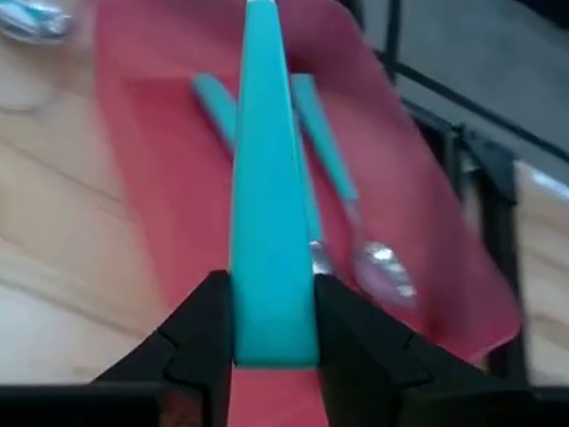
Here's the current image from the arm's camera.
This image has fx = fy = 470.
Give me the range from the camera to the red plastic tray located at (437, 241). 327 millimeters
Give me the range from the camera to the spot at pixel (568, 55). 2942 millimeters
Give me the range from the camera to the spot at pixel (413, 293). 331 millimeters
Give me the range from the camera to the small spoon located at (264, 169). 115 millimeters
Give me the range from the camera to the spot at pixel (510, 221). 431 millimeters
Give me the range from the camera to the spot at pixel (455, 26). 2443 millimeters
